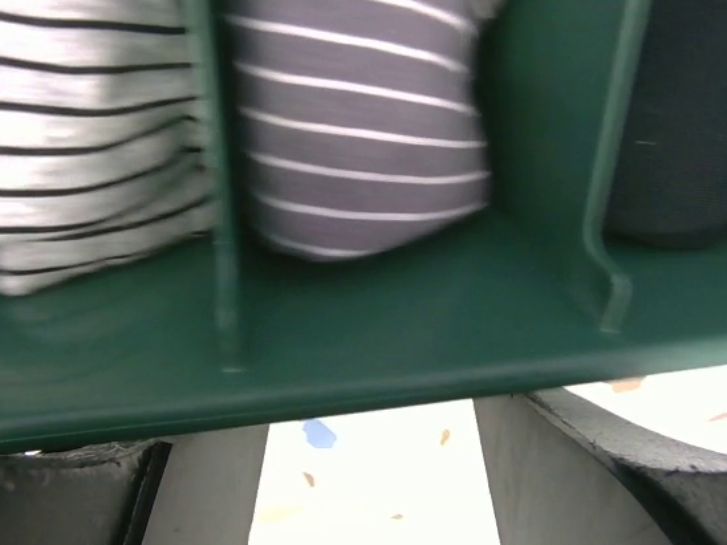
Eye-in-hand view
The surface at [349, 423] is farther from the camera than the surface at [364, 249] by 98 mm.
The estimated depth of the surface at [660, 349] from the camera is 77 mm.
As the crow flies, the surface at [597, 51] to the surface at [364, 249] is 47 mm.
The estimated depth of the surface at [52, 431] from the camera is 70 mm.
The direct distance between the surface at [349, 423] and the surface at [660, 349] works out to 130 mm.
